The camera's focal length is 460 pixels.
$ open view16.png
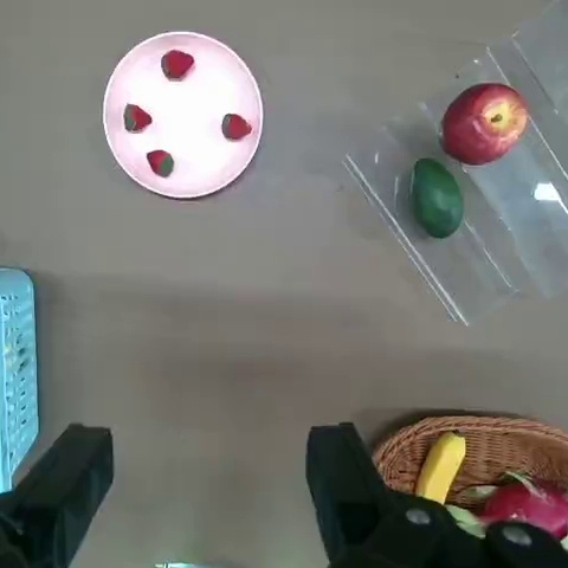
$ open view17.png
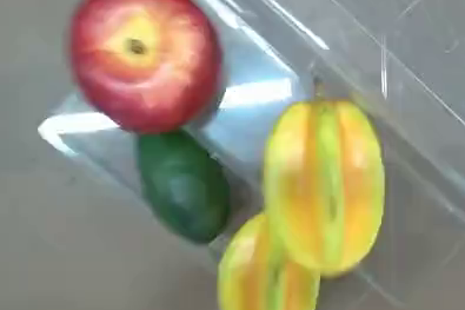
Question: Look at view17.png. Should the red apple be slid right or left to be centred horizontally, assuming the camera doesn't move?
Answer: Right

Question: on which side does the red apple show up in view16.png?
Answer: Right

